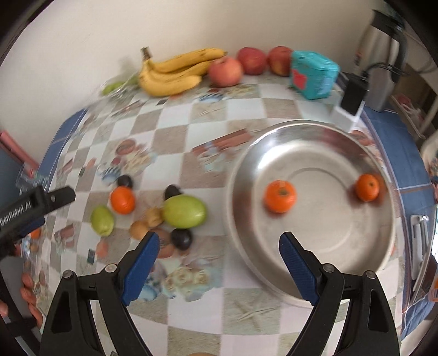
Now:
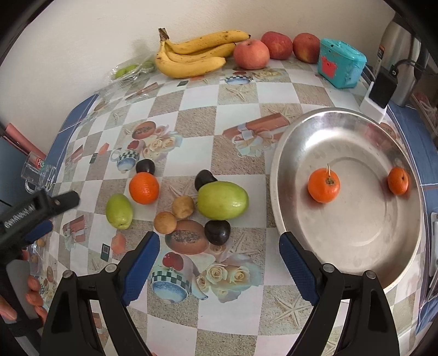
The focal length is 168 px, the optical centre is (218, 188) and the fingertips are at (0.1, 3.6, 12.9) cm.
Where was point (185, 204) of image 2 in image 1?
[155, 214]
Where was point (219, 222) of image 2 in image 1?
[182, 230]
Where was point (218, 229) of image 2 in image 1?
[182, 237]
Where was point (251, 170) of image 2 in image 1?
[213, 184]
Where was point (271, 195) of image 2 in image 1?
[227, 207]
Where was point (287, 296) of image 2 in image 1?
[246, 298]
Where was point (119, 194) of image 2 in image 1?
[103, 205]
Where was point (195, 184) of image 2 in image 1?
[165, 197]
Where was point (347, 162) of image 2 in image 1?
[311, 173]
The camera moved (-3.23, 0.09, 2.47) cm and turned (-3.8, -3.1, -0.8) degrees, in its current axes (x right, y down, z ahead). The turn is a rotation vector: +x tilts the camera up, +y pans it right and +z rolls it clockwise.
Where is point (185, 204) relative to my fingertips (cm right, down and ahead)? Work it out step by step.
Match in image 1: (155, 214)
Lens distortion: too large to triangulate
Depth by eye ≈ 17.5 cm
Right of the camera = (x - centre x) · depth / focal length = (185 - 218) · 17.5 / 168 = -3.4 cm
Down from the camera = (y - centre y) · depth / focal length = (204 - 188) · 17.5 / 168 = 1.7 cm
Offset = (right, down, depth) - fingertips = (-3.4, 1.7, 17.5) - (0.1, 3.6, 12.9) = (-3.5, -1.9, 4.6) cm
Between the fingers? no
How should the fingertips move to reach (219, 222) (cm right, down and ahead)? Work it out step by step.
Match in image 1: (182, 230)
Lens distortion: small
Corrected for the turn = (182, 230) rotated by (3.8, 3.1, 0.8) degrees = (191, 218)
Parallax in x = 191 - 219 = -28 px
Pixels from centre = 191 - 218 = -27 px
Depth = (focal length · move right - pixels from centre · move ahead) / parallax = (168 · (-3.23) - (-27) · 2.47) / (-28) = (-542.64 - (-66.69)) / (-28) = -475.95 / (-28) = 17.0 cm
Right of the camera = (x - centre x) · depth / focal length = (219 - 218) · 17.0 / 168 = 0.1 cm
Down from the camera = (y - centre y) · depth / focal length = (222 - 188) · 17.0 / 168 = 3.4 cm
Offset = (right, down, depth) - fingertips = (0.1, 3.4, 17.0) - (0.1, 3.6, 12.9) = (0.0, -0.2, 4.1) cm
Between the fingers? no
